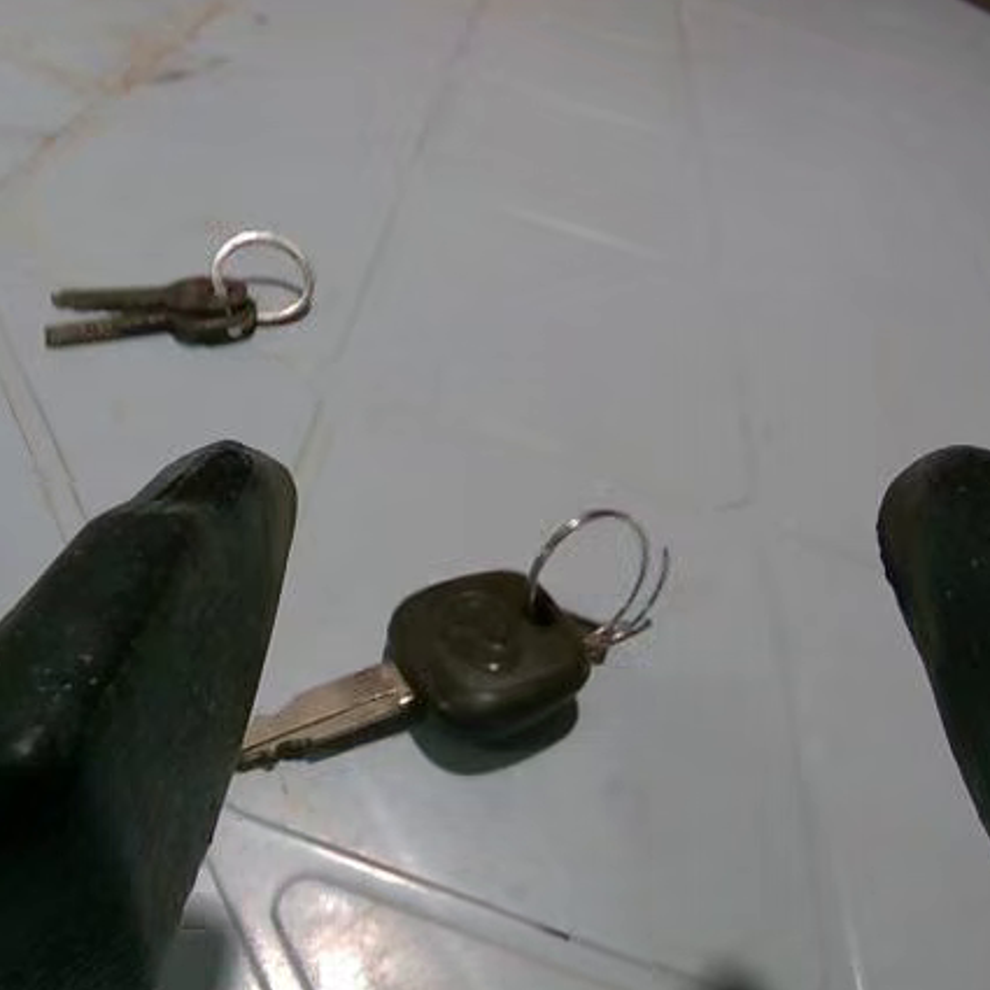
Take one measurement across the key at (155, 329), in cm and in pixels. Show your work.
True size ≈ 4.8 cm
Edges: (48, 341), (254, 319)
Size in pixels = √((254 - 48)² + (341 - 319)²) = 207 px
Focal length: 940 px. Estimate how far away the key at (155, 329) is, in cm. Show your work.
Distance = focal length · true size / size in pixels = 940 · 4.8 / 207 = 21.8 cm
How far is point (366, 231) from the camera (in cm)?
29.0
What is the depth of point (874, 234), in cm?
37.0
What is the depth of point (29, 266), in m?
0.243
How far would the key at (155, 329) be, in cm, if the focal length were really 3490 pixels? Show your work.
Distance = focal length · true size / size in pixels = 3490 · 4.8 / 207 = 80.9 cm
